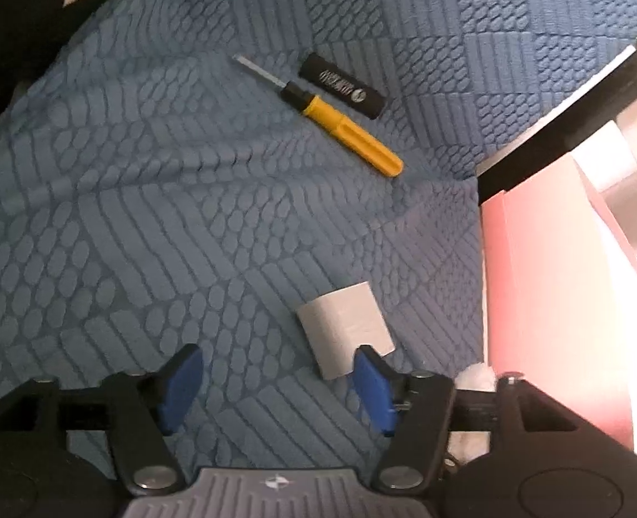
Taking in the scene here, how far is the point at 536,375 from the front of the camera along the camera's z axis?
284 mm

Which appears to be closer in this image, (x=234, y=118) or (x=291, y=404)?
(x=291, y=404)

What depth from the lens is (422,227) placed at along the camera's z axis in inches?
13.56

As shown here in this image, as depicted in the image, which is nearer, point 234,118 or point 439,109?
point 234,118

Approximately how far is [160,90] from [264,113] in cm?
8.1

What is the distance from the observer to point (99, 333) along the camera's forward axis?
16.1 centimetres

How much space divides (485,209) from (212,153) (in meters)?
0.318

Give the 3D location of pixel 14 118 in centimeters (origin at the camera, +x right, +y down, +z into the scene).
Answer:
(-16.0, -7.6, 16.6)

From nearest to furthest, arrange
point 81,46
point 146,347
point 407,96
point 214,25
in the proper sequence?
point 146,347 < point 81,46 < point 214,25 < point 407,96

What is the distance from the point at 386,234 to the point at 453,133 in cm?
15.4

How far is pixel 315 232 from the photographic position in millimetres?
267

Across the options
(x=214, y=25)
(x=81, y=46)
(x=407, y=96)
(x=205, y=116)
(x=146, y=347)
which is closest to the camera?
(x=146, y=347)

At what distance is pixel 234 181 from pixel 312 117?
109 millimetres

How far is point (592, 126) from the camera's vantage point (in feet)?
1.137

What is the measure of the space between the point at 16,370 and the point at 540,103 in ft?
1.457

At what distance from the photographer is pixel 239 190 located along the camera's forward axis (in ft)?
0.784

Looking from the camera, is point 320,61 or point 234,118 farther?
point 320,61

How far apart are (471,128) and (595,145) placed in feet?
1.867

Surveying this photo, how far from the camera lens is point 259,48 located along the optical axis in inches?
12.36

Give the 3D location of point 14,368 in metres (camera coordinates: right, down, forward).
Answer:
(-0.123, 0.045, 0.130)

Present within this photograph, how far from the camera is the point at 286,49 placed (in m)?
0.325

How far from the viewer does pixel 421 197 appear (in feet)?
1.146

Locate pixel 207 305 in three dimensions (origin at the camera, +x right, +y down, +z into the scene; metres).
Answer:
(-0.055, 0.024, 0.201)
